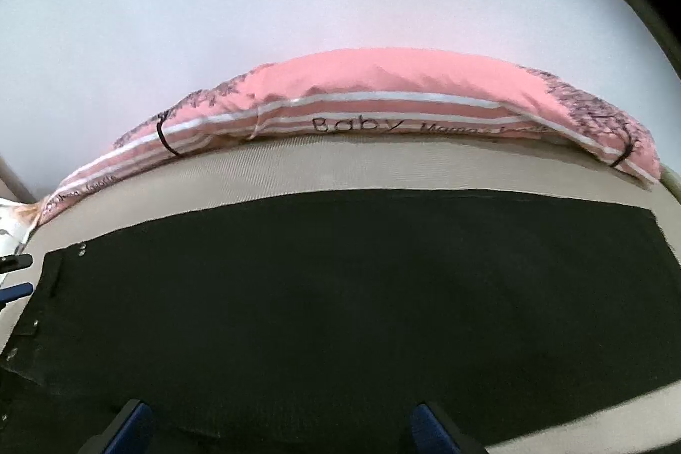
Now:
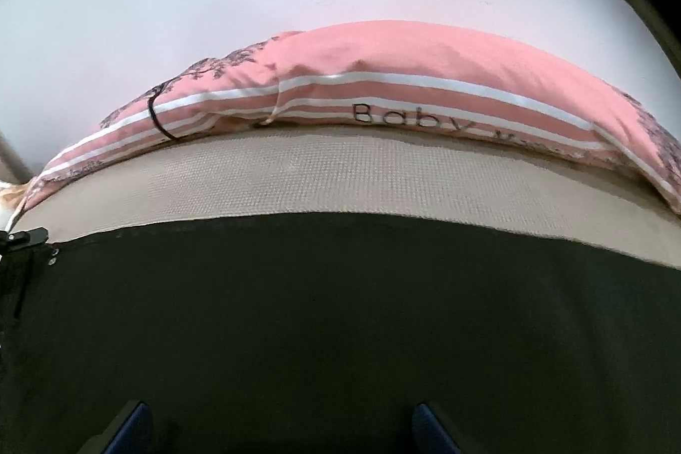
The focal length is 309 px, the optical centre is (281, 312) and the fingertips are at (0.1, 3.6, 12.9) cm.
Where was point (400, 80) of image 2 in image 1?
[345, 97]
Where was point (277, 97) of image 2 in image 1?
[257, 118]
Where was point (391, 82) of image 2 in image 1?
[338, 100]
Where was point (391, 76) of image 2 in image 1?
[338, 95]
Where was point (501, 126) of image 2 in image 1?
[424, 119]
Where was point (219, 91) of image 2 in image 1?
[213, 116]
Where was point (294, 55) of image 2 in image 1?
[268, 85]
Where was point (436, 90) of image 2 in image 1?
[371, 101]
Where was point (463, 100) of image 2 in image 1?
[392, 105]
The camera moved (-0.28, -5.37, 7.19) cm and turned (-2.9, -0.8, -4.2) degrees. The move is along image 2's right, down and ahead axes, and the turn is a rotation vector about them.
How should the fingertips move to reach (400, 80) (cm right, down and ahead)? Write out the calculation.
Match in image 1: (345, 97)
Lens distortion: too large to triangulate
Depth ≈ 15.6 cm
Right of the camera ≈ 8.2 cm
Down from the camera ≈ -16.0 cm
From the fingertips = (right, down, depth) − fingertips = (8.2, -16.0, 15.6) − (0.1, 3.6, 12.9) = (8.1, -19.6, 2.7) cm
Would the fingertips close on that exact spot? no
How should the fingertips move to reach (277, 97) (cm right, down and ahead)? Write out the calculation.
Match in image 1: (257, 118)
Lens distortion: too large to triangulate
Depth ≈ 20.1 cm
Right of the camera ≈ -0.4 cm
Down from the camera ≈ -17.0 cm
From the fingertips = (right, down, depth) − fingertips = (-0.4, -17.0, 20.1) − (0.1, 3.6, 12.9) = (-0.5, -20.6, 7.2) cm
Would the fingertips close on that exact spot? no
